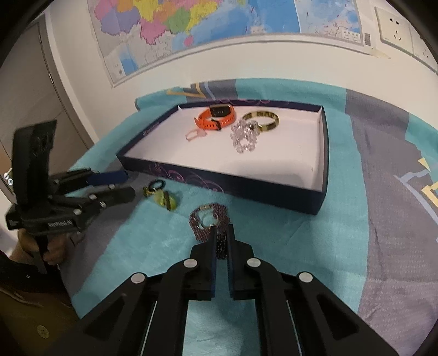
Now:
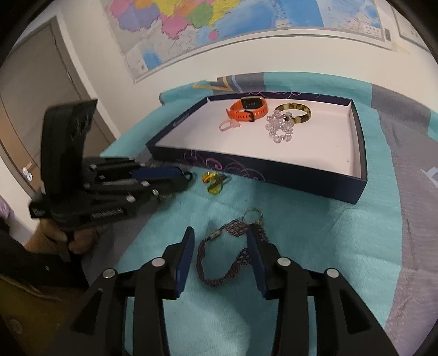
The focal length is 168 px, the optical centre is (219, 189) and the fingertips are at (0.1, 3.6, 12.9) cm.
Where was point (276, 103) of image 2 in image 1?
[245, 111]
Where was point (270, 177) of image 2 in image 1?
[228, 189]
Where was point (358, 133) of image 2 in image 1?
[325, 141]
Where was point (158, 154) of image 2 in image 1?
[127, 164]
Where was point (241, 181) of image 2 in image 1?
[201, 193]
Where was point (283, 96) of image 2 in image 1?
[252, 104]
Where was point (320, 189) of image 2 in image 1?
[278, 201]
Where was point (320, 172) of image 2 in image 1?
[276, 185]
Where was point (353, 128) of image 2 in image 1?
[321, 135]
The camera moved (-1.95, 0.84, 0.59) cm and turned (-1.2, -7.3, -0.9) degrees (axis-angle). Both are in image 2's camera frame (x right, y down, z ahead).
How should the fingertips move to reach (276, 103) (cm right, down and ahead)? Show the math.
In image 1: (245, 111)
Lens distortion: too large to triangulate
Depth ~ 25.7 cm
Right of the camera ~ 10.1 cm
Down from the camera ~ -15.2 cm
Offset = (right, down, depth) - fingertips = (10.1, -15.2, 25.7) - (0.1, 3.6, 12.9) = (10.0, -18.8, 12.8) cm
If I closed now, would that point be between the fingertips? no
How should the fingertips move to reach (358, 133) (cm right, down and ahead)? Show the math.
In image 1: (325, 141)
Lens distortion: too large to triangulate
Depth ~ 13.8 cm
Right of the camera ~ 16.2 cm
Down from the camera ~ -6.5 cm
Offset = (right, down, depth) - fingertips = (16.2, -6.5, 13.8) - (0.1, 3.6, 12.9) = (16.1, -10.1, 0.9) cm
If I closed now, would that point be between the fingertips? no
